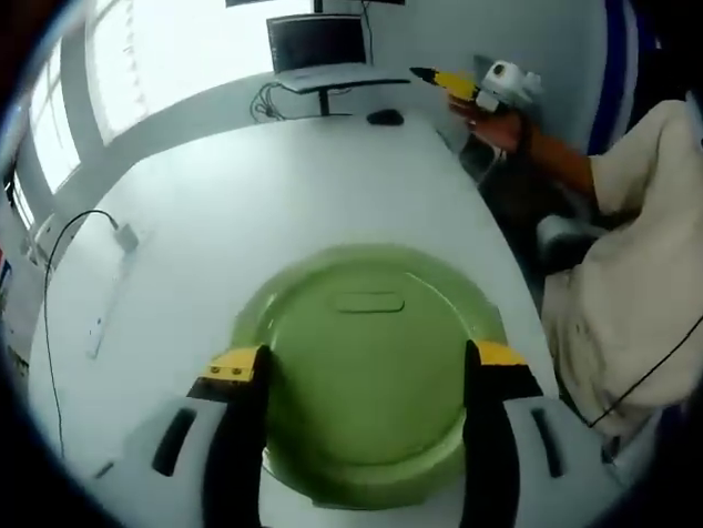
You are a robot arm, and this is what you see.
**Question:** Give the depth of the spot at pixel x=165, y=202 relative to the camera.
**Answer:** ~369 millimetres

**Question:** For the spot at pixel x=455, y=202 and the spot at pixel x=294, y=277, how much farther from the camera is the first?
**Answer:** ~161 millimetres

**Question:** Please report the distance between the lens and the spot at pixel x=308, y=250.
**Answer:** ~259 millimetres

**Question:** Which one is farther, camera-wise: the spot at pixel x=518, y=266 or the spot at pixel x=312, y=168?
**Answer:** the spot at pixel x=312, y=168

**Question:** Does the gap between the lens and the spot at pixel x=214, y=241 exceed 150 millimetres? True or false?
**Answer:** true

